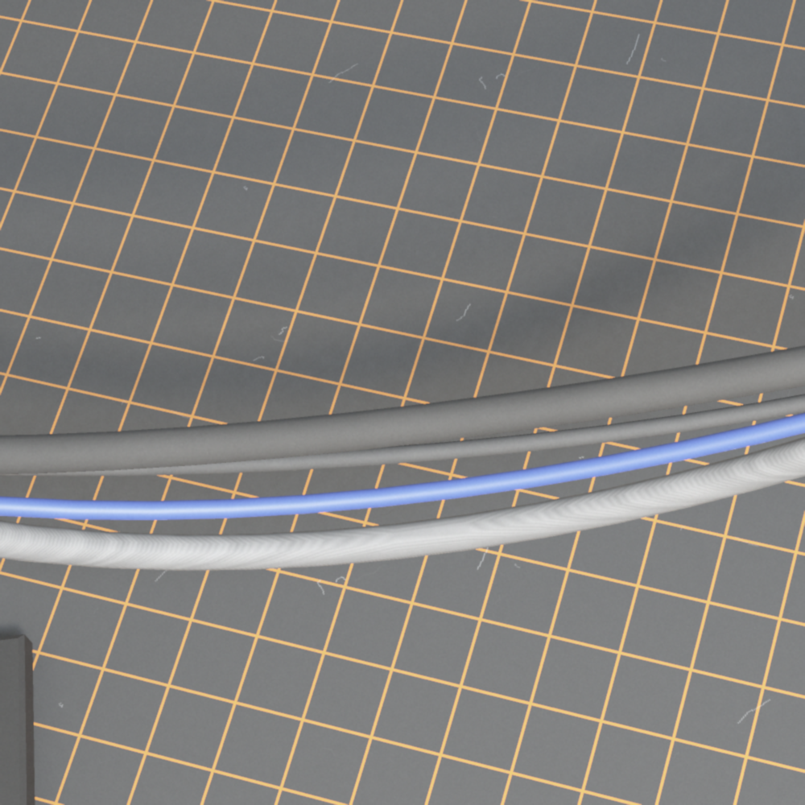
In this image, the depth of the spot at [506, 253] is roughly 93 cm.
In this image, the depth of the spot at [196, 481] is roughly 91 cm.
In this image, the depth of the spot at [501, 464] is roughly 89 cm.
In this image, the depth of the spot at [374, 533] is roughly 71 cm.
